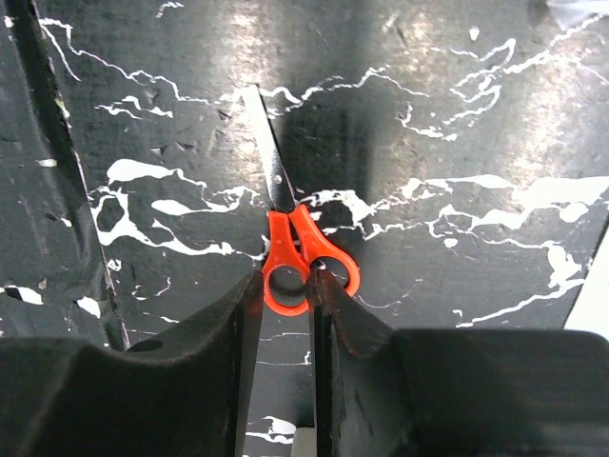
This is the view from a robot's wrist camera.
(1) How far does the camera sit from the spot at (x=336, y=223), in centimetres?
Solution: 14.5 cm
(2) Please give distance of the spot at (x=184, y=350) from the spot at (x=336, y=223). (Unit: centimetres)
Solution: 9.1 cm
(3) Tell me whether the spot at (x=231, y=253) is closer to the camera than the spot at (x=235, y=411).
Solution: No
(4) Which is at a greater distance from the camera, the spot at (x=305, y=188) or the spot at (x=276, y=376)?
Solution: The spot at (x=276, y=376)
